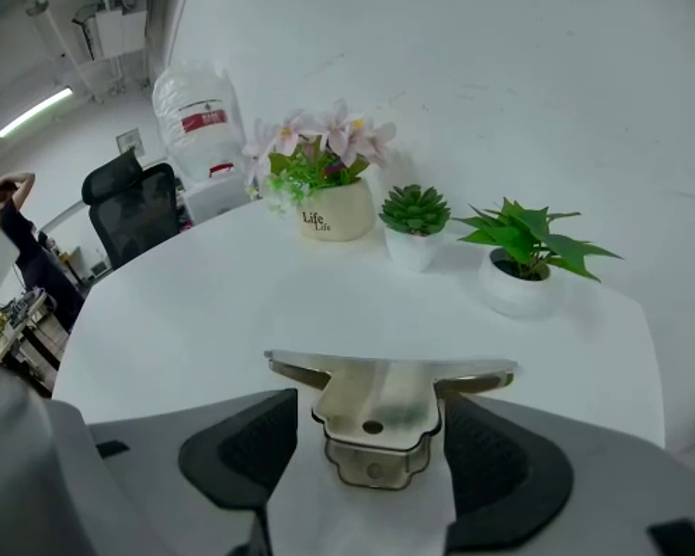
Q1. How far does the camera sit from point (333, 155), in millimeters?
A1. 229 mm

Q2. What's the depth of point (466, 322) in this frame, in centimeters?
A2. 16.2 cm

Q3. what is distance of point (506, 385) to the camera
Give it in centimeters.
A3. 11.2 cm

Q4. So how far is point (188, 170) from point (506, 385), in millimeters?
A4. 1117 mm

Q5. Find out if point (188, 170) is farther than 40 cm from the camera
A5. Yes

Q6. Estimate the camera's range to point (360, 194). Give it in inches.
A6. 11.5 in

